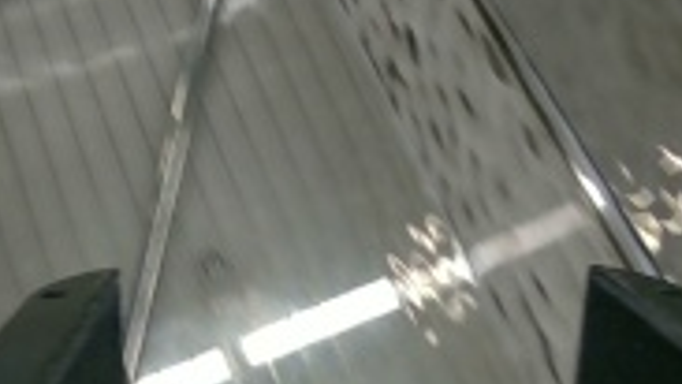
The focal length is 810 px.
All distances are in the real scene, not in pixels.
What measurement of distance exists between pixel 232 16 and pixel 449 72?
8.8 centimetres

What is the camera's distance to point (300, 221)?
0.25 m

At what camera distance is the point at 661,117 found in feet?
0.78

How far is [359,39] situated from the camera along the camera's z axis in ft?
0.92

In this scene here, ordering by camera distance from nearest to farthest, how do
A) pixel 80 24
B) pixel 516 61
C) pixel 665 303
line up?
pixel 665 303 < pixel 516 61 < pixel 80 24

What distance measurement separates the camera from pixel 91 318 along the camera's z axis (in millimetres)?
87

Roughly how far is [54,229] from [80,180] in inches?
0.70

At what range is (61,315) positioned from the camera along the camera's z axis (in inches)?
3.45

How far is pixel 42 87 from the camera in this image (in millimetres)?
258

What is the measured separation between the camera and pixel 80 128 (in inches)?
9.96

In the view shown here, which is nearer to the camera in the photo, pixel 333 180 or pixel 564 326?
pixel 564 326

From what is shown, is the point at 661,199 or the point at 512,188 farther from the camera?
the point at 661,199

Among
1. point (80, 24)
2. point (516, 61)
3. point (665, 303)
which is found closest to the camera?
point (665, 303)

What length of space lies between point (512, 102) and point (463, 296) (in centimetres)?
6.8

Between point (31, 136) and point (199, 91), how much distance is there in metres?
0.06

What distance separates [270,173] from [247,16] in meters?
0.06

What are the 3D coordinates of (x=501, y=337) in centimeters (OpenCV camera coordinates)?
(4.7, 4.4, 24.1)

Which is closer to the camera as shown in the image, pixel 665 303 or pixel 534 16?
pixel 665 303

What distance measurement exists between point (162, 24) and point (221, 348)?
115mm

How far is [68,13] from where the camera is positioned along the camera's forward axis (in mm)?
272

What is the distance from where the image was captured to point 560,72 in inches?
10.82

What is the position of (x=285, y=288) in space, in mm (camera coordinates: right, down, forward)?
(-17, 29, 239)

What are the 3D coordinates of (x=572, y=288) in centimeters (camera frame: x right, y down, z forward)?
(5.7, 2.4, 20.2)
